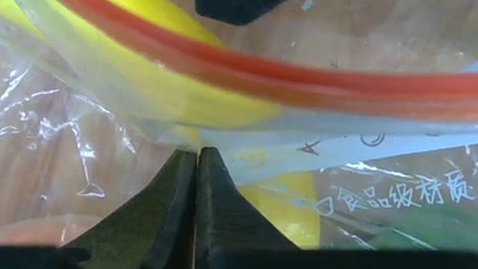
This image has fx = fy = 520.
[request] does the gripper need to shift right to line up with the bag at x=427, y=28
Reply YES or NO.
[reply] YES.
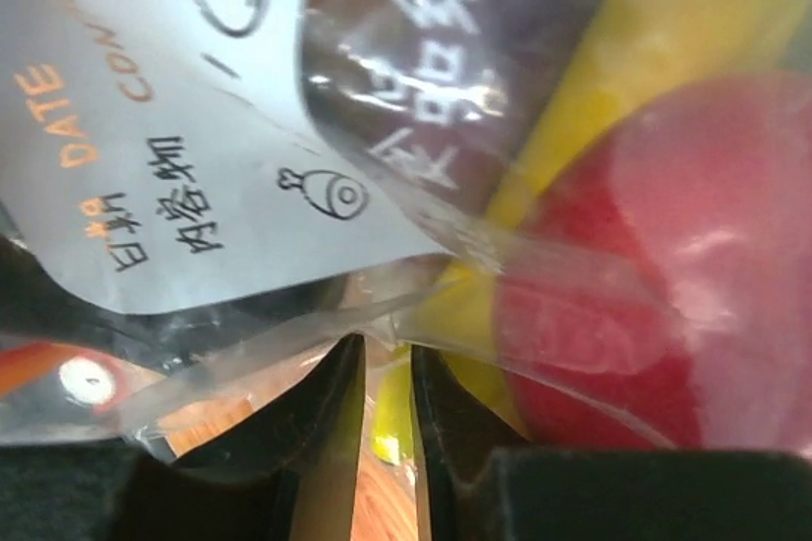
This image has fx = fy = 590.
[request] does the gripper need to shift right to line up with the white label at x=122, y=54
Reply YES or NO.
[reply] NO.
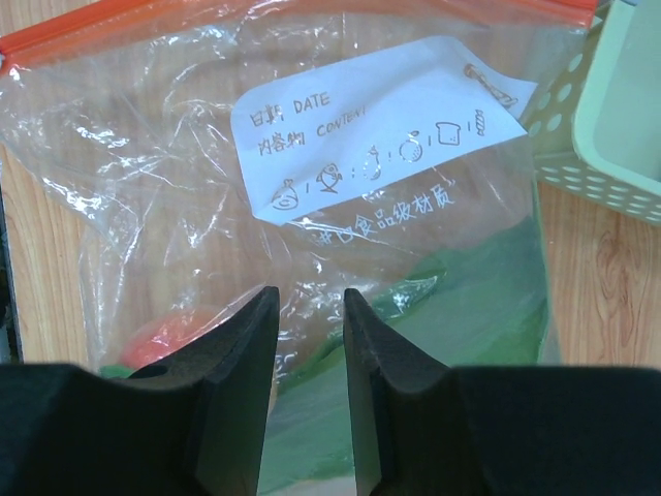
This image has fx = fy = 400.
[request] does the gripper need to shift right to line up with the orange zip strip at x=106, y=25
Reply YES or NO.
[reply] NO.
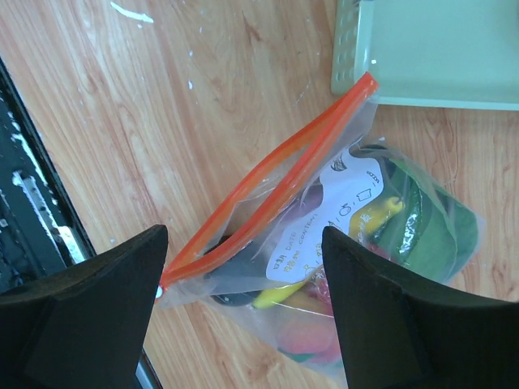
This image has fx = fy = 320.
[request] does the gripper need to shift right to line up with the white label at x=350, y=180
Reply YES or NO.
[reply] YES.
